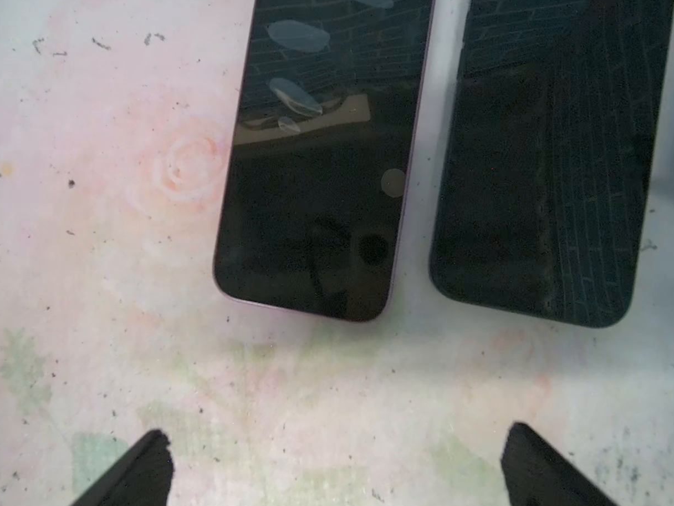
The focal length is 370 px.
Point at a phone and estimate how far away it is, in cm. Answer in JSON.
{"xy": [324, 122], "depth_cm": 14.7}
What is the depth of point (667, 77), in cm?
14.4
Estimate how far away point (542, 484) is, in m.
0.075
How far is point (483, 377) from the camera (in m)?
0.143
